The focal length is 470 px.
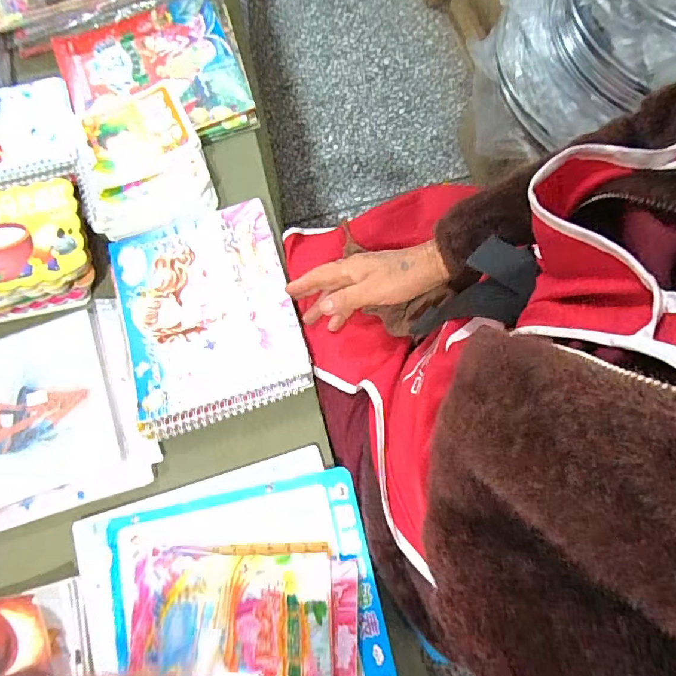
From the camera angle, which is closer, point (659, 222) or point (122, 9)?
point (659, 222)

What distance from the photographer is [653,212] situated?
21.8cm

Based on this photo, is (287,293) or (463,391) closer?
(463,391)

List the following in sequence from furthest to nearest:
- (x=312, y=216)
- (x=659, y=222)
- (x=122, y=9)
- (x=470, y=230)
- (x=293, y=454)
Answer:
(x=312, y=216) → (x=122, y=9) → (x=293, y=454) → (x=470, y=230) → (x=659, y=222)

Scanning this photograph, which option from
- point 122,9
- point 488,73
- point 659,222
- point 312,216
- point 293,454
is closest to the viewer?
point 659,222

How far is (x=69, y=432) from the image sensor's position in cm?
48.8

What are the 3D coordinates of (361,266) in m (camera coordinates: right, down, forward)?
(0.022, -0.069, 0.456)

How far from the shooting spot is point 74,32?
2.034 ft

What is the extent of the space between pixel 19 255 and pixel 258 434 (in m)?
0.323

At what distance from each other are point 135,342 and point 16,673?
32.4cm

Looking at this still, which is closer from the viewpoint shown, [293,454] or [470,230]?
[470,230]

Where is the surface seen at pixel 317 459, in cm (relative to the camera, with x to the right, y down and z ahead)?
(-2.2, 12.5, 48.9)

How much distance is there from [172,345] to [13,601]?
0.284 metres

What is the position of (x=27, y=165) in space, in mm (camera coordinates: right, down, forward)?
(-374, -207, 547)

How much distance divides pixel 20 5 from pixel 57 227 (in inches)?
13.44

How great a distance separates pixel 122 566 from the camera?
1.514ft

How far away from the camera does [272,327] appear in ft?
1.645

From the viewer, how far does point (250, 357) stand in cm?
49.5

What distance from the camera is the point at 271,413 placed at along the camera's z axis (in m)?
0.508

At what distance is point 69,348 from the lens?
50.3cm

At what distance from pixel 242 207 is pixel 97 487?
0.343 meters

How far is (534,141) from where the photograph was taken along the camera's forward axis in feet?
2.754

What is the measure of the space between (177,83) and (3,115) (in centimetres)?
21.6
